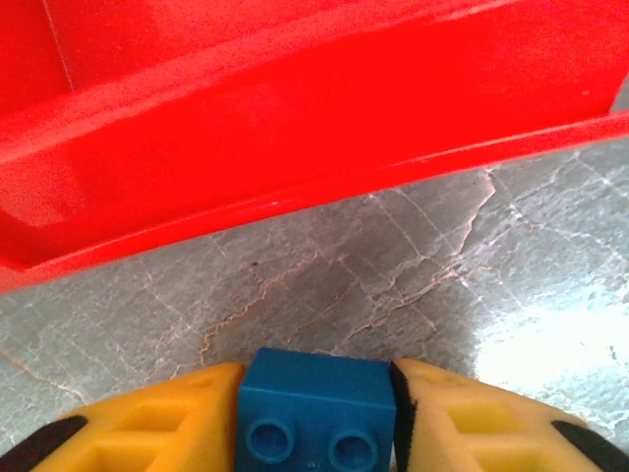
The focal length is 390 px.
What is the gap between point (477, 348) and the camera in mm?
90

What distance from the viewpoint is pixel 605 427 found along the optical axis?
3.52 inches

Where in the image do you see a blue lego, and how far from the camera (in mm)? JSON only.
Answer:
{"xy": [316, 418], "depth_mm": 76}

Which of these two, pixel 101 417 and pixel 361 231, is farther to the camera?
pixel 361 231

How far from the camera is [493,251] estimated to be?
86 mm

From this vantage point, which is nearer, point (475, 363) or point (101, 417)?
point (101, 417)

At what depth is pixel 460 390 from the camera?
0.238ft

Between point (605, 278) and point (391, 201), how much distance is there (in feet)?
0.16

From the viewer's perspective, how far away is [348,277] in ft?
0.30

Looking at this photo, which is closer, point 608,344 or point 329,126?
point 329,126

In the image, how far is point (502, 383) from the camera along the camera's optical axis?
3.57 inches

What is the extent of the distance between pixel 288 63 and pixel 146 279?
0.242ft

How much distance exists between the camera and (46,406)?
106 mm

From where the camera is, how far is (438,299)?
3.52 inches

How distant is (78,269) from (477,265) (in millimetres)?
79

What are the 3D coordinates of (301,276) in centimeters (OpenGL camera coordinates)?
(-0.2, -0.9, -9.2)

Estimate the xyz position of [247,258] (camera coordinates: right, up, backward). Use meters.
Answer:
(-0.015, -0.005, -0.093)

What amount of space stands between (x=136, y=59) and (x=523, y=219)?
9.3cm
